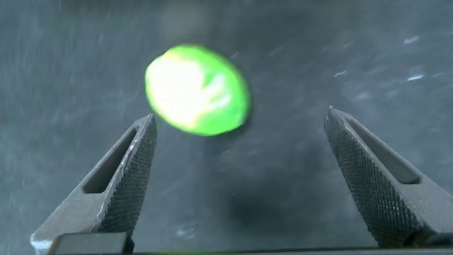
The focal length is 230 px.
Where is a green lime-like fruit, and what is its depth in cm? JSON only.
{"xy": [197, 91], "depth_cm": 16.0}
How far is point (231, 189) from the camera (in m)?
0.239
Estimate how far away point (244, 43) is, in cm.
21.3
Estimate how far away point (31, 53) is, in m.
0.207
